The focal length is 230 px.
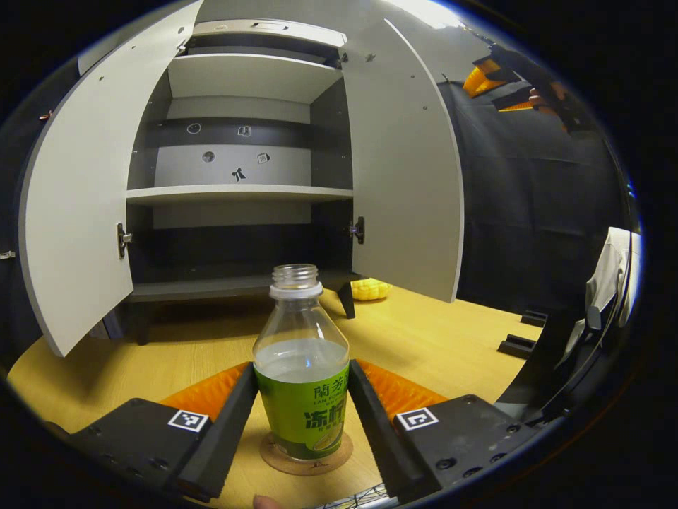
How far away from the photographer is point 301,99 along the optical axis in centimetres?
61.8

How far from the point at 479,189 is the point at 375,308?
1.136 m

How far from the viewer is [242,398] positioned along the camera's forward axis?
89 mm

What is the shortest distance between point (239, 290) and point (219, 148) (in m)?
0.499

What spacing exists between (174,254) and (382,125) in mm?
623

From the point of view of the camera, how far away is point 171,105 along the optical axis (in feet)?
1.348

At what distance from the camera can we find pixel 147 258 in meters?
0.401

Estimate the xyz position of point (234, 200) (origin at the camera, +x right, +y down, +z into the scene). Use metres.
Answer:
(-0.247, -0.151, 0.489)

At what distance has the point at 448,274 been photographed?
11.94 inches

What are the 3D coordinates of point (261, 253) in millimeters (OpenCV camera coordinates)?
(-224, -4, 630)

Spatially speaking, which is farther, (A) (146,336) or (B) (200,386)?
(A) (146,336)

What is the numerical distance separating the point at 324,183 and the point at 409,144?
12.91 inches

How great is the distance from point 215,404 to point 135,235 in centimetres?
44.0

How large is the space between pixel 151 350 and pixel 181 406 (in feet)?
1.241

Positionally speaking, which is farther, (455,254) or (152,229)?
(152,229)

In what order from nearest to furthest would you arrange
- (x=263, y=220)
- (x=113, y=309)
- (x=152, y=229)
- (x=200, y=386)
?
(x=200, y=386) → (x=113, y=309) → (x=152, y=229) → (x=263, y=220)

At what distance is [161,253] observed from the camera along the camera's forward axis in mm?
474

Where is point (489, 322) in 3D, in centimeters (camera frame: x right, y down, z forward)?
(39.5, 18.9, 45.9)

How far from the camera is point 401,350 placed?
37.7cm

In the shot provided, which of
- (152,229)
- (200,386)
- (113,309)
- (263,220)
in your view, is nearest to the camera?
(200,386)

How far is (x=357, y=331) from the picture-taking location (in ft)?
1.480

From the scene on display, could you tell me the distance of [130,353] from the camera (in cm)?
25.0
